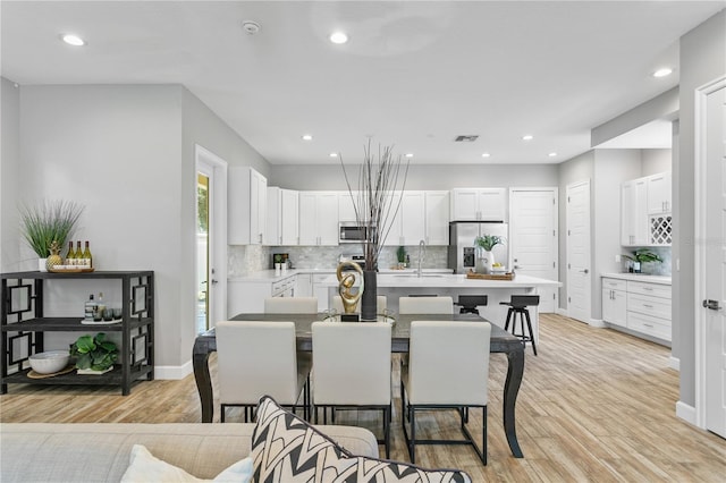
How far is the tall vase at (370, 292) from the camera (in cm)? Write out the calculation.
Edge pixels: (369, 269), (368, 321)
Actual size: about 34.8 cm
Size in the image = sqrt((369 - 368)^2 + (321 - 269)^2) = 52 px
Focal length: about 410 px
Distance = focal length * actual size / size in the image = 410 * 34.8 / 52 = 274.4 cm
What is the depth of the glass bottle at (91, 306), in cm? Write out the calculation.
Edge pixels: (92, 293), (91, 321)
Actual size: about 24.0 cm
Size in the image = sqrt((92 - 91)^2 + (321 - 293)^2) = 28 px
Distance = focal length * actual size / size in the image = 410 * 24.0 / 28 = 351.4 cm
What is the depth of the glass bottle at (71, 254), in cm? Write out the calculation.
Edge pixels: (71, 241), (70, 265)
Actual size: about 21.2 cm
Size in the image = sqrt((71 - 70)^2 + (265 - 241)^2) = 24 px
Distance = focal length * actual size / size in the image = 410 * 21.2 / 24 = 362.2 cm
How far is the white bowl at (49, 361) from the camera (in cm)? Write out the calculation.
Edge pixels: (29, 365), (69, 358)
Actual size: about 35.0 cm
Size in the image = sqrt((69 - 29)^2 + (365 - 358)^2) = 41 px
Distance = focal length * actual size / size in the image = 410 * 35.0 / 41 = 350.0 cm
